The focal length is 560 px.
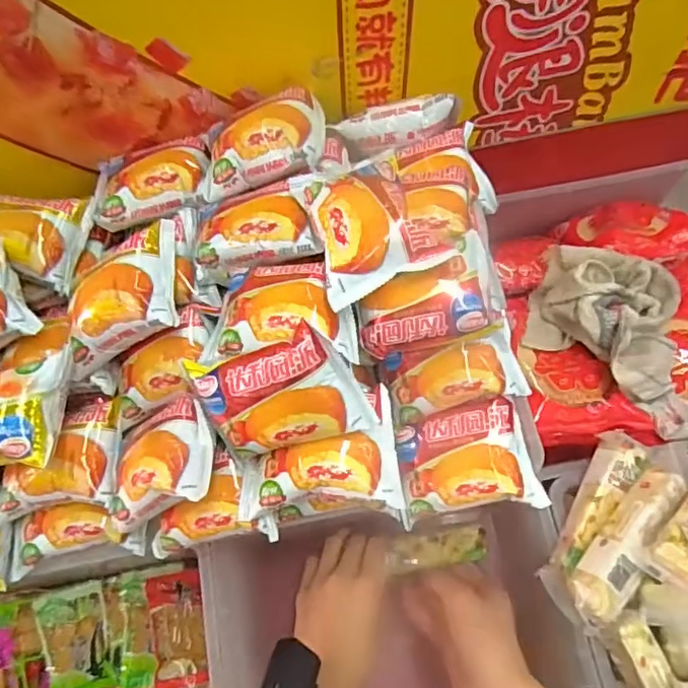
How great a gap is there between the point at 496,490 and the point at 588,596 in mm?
124

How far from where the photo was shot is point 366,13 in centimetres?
38.2

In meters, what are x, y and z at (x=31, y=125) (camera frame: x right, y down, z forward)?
(-0.219, -0.153, 0.395)

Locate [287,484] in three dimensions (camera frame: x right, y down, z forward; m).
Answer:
(-0.035, 0.088, 0.354)

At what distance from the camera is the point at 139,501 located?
0.35 meters

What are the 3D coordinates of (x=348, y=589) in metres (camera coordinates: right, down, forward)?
(0.004, 0.209, 0.481)

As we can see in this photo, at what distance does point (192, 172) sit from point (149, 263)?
95 mm

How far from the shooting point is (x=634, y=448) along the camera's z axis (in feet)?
1.59

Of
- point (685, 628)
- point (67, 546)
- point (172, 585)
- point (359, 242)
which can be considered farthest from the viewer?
point (172, 585)

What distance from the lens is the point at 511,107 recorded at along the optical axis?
48.9 centimetres

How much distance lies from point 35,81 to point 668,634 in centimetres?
61.5

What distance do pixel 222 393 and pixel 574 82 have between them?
396 mm

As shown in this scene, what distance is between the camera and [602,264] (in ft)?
1.74

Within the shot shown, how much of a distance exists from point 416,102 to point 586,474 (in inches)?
13.50

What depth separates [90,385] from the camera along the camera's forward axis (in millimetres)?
385

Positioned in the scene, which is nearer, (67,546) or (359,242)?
(359,242)

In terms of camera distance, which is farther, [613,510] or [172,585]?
[172,585]

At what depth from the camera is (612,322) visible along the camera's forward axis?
0.49m

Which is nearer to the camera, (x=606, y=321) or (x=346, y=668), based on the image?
(x=346, y=668)

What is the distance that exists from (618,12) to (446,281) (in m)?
0.26

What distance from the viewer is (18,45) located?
34.2cm

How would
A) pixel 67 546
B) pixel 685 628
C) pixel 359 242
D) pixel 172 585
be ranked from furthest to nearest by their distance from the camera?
pixel 172 585 → pixel 685 628 → pixel 67 546 → pixel 359 242

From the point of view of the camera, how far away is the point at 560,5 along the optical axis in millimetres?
408
